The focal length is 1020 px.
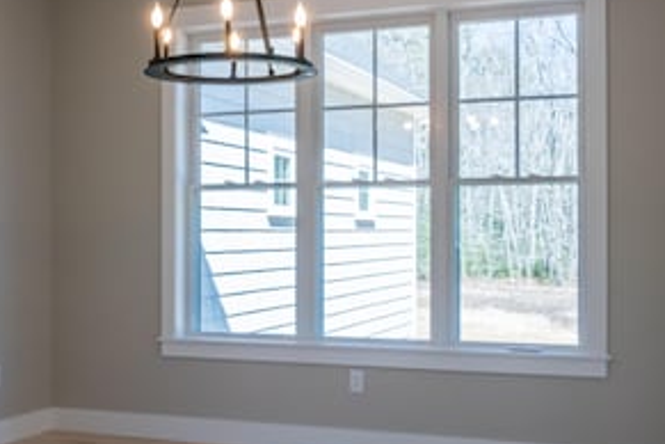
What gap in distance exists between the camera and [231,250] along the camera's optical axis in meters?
5.88

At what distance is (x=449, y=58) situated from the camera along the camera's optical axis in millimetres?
5413

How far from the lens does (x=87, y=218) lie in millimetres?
6039

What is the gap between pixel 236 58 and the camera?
3351 millimetres

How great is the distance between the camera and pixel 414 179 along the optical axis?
5492 millimetres

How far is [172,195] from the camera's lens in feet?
19.2

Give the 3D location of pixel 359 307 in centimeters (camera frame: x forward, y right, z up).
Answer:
(560, 14, -47)

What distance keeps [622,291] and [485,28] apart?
1.50 m

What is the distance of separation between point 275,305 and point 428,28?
1.72 meters

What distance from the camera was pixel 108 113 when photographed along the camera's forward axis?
5977 mm

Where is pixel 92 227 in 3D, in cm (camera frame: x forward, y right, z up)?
(603, -144, -3)

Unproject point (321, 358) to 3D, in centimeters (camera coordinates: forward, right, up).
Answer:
(557, -7, -74)

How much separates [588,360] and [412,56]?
180cm

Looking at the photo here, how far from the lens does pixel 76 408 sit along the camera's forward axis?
19.8 feet

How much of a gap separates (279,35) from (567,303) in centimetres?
214

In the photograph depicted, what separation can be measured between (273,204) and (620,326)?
6.39 feet

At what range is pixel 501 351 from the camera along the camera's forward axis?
208 inches

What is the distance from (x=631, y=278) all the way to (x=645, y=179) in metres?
0.47
